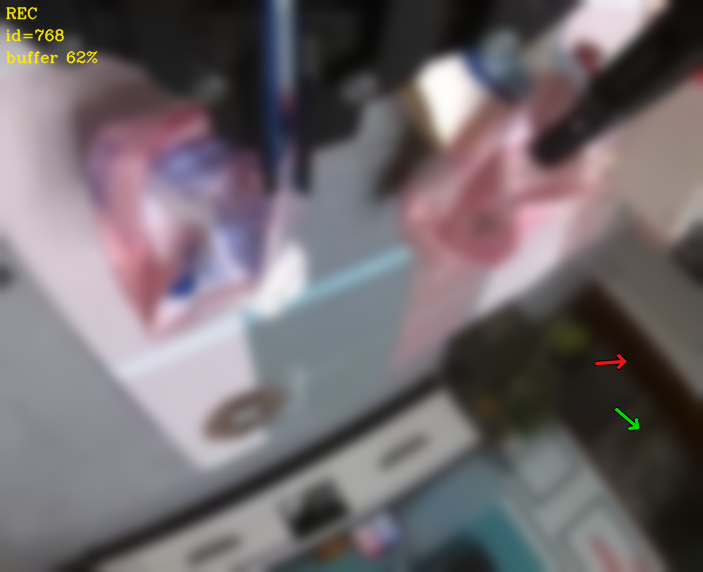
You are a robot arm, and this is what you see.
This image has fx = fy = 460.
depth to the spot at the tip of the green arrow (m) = 2.69
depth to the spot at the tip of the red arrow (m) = 2.66
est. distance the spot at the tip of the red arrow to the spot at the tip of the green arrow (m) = 0.53
